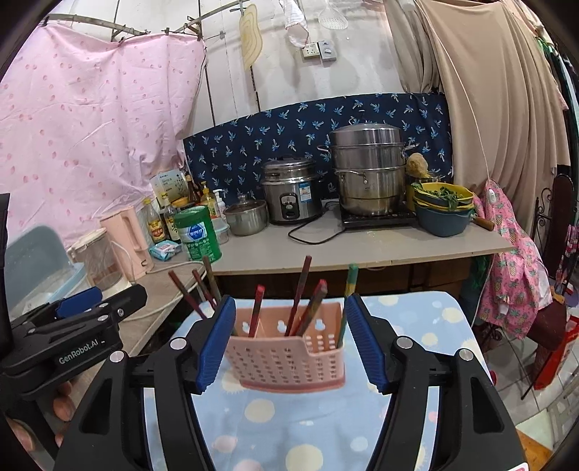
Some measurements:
Q: Which is farther out, the point at (159, 372) or the pink perforated utensil holder at (289, 356)?
A: the pink perforated utensil holder at (289, 356)
Q: Is the blue dotted cloth at (289, 420) more than 200 millimetres from where the picture was taken?
A: yes
Q: The point at (215, 157) is how far from the camera?
A: about 1144 millimetres
